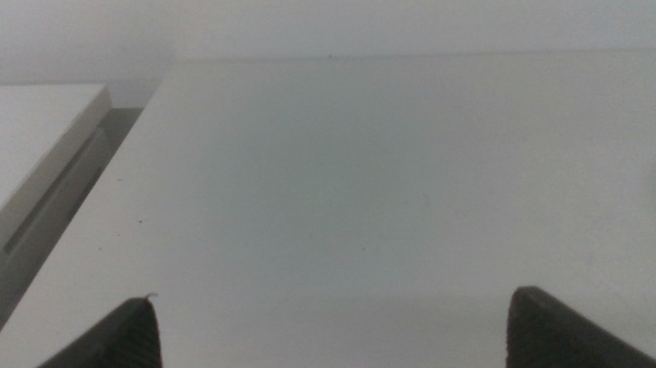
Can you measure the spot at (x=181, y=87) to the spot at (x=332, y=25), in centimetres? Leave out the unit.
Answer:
17.0
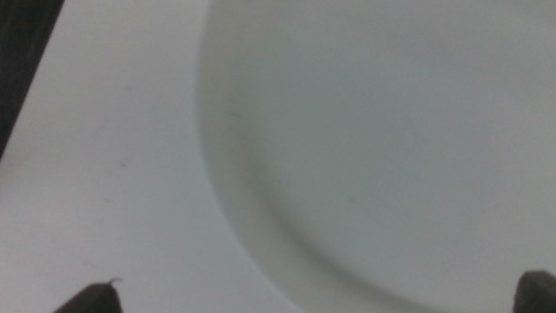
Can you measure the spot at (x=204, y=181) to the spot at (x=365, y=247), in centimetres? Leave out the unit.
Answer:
6.3
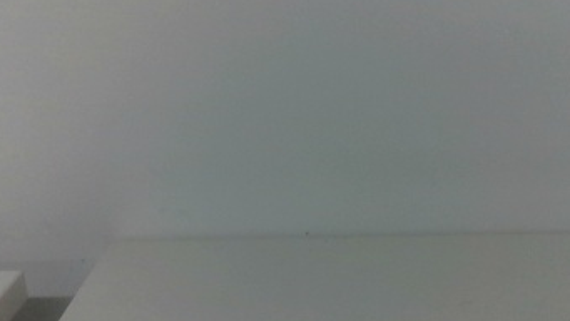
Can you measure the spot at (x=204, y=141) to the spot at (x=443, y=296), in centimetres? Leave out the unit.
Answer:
23.6
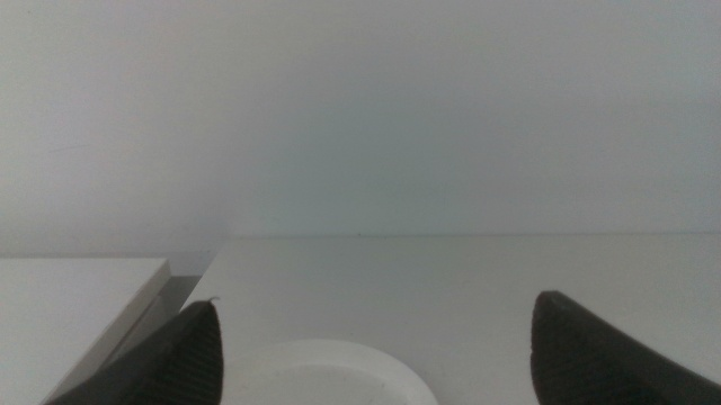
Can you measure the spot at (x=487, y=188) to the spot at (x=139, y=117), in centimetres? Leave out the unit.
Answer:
43.4
